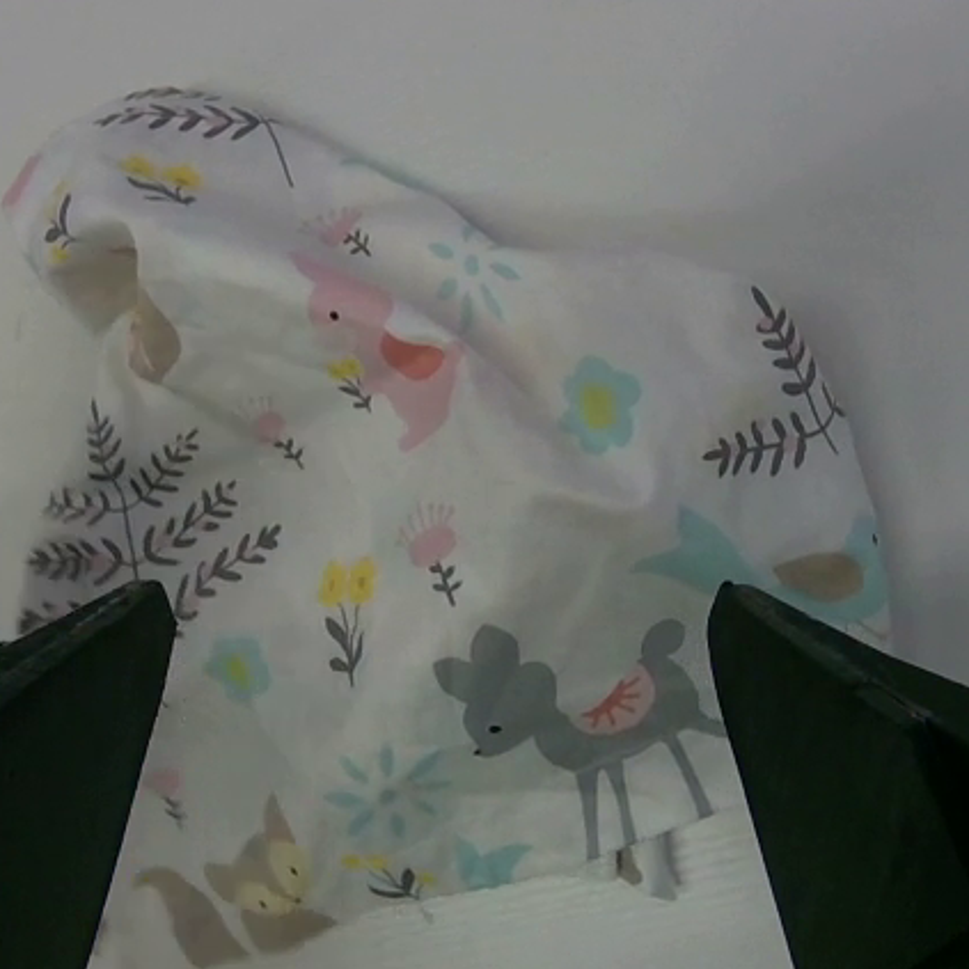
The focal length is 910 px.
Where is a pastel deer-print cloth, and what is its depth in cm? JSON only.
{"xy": [438, 477], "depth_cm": 25.9}
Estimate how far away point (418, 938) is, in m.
0.315
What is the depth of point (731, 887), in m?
0.279
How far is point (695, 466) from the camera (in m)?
0.245
